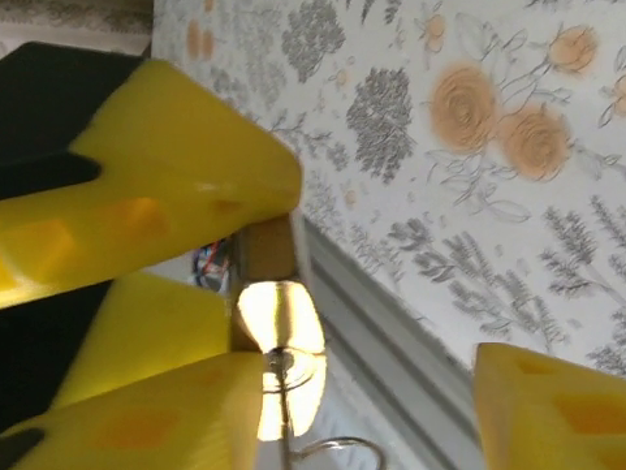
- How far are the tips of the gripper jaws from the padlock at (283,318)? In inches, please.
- Roughly 0.8 in.
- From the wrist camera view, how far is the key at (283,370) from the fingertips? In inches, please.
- Roughly 0.6 in.
